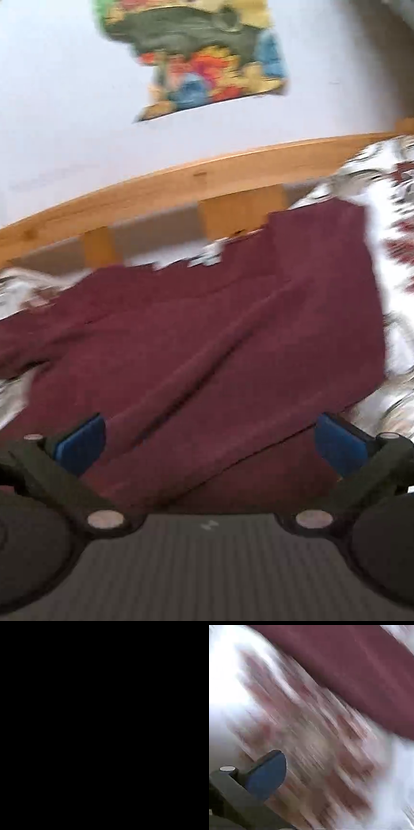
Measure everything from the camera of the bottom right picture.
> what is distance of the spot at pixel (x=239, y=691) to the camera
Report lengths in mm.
That's 191 millimetres.
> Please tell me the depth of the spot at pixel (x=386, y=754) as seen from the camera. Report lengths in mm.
Around 273 millimetres.
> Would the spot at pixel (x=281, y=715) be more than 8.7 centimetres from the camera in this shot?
Yes
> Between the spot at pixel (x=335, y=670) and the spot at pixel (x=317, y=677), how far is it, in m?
approx 0.018 metres
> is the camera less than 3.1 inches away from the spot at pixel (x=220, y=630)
No
